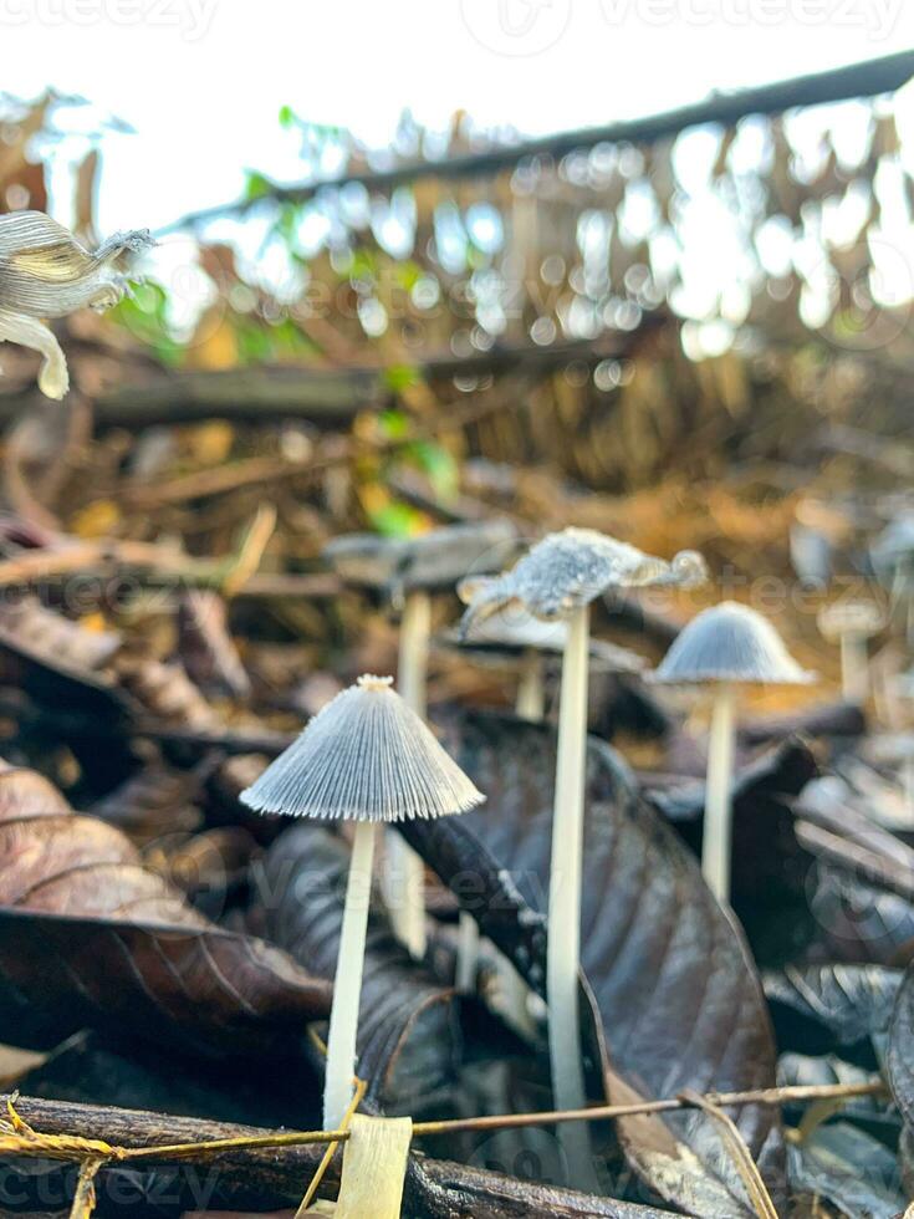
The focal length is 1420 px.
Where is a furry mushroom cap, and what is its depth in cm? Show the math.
Location: (575, 576)
Edge pixels: (460, 596), (699, 556)
Span in pixels = √((699 − 460)² + (596 − 556)²) = 242 px
Physical span ≈ 2.8 cm
Distance from the camera = focal length × physical span ÷ span in pixels = 1420 × 2.8 ÷ 242 = 16.4 cm
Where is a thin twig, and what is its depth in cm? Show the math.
Location: (529, 1117)
Edge pixels: (0, 1148), (883, 1086)
Span in pixels = √((883 − 0)² + (1148 − 1086)²) = 885 px
Physical span ≈ 8.4 cm
Distance from the camera = focal length × physical span ÷ span in pixels = 1420 × 8.4 ÷ 885 = 13.5 cm
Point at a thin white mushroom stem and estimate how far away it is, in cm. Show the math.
Location: (571, 894)
Edge pixels: (576, 611), (576, 1183)
Span in pixels = 1183 − 611 = 572 px
Physical span ≈ 6.1 cm
Distance from the camera = focal length × physical span ÷ span in pixels = 1420 × 6.1 ÷ 572 = 15.1 cm
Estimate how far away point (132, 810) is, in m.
0.19
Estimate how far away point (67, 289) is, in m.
0.14
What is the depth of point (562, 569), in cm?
16.0
